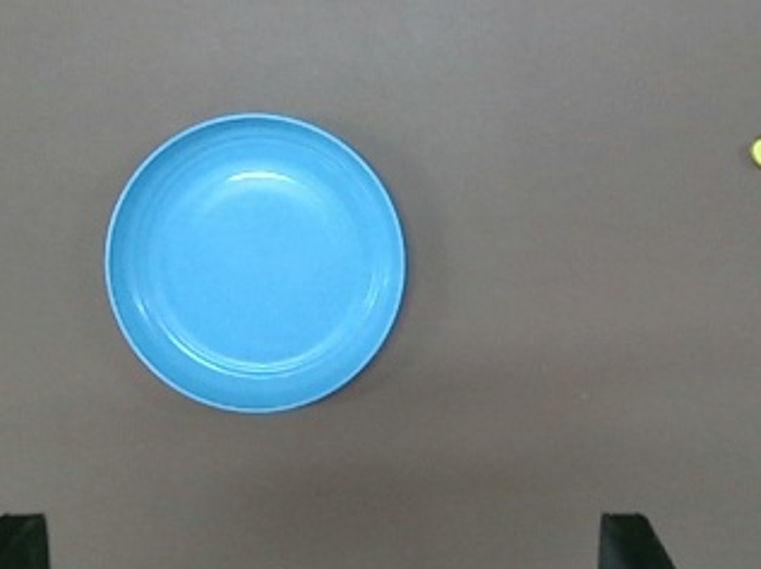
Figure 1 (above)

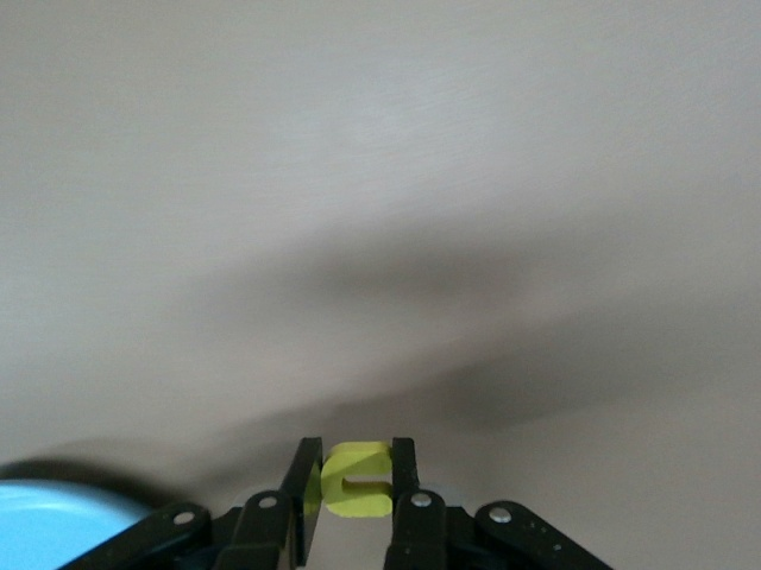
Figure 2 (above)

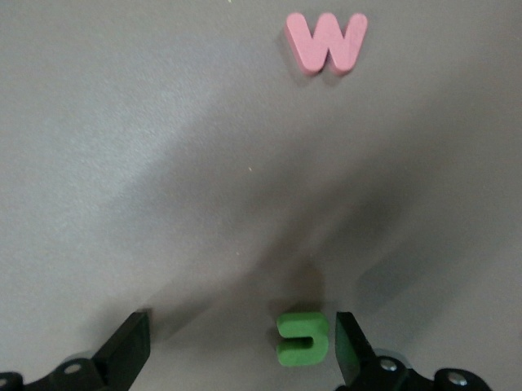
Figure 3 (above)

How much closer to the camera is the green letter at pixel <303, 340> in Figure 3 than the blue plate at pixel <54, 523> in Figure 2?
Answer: 1.7 in
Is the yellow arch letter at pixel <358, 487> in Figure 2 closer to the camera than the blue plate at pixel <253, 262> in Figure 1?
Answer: yes
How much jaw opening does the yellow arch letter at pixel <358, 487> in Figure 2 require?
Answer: 0.8 in
